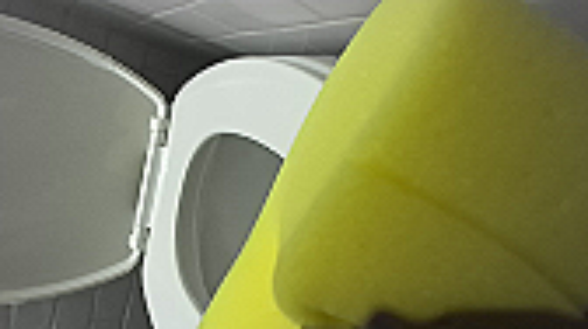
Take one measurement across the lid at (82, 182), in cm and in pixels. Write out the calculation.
True span ≈ 34.3 cm
Edges: (82, 47), (82, 285)
Span in pixels = 285 - 47 = 238 px
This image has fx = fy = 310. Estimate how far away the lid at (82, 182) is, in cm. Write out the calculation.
Depth = focal length * true span / span in pixels = 310 * 34.3 / 238 = 44.7 cm
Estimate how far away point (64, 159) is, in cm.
43.7
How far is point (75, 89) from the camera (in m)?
0.426
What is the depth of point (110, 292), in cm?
78.8
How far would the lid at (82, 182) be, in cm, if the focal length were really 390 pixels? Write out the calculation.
Depth = focal length * true span / span in pixels = 390 * 34.3 / 238 = 56.2 cm
